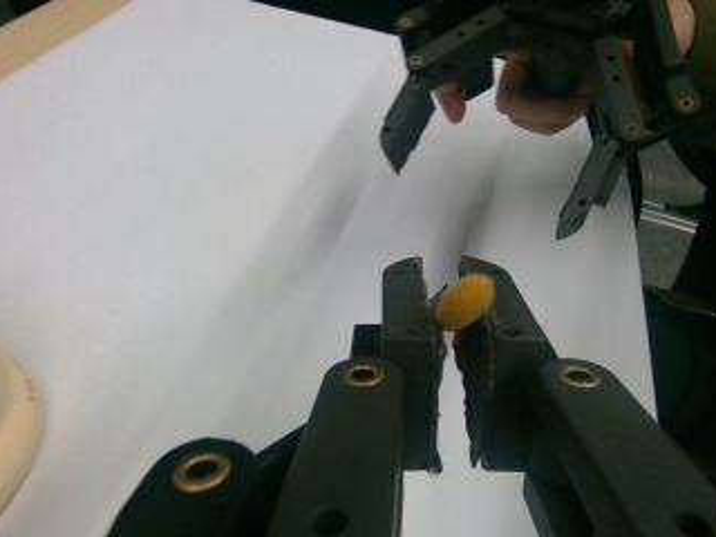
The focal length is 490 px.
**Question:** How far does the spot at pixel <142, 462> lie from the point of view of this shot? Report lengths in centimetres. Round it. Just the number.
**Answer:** 23

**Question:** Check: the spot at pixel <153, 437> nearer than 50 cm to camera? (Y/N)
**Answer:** Y

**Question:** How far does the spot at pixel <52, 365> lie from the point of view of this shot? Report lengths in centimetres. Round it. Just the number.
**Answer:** 25

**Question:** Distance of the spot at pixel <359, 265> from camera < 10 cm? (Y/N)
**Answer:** N

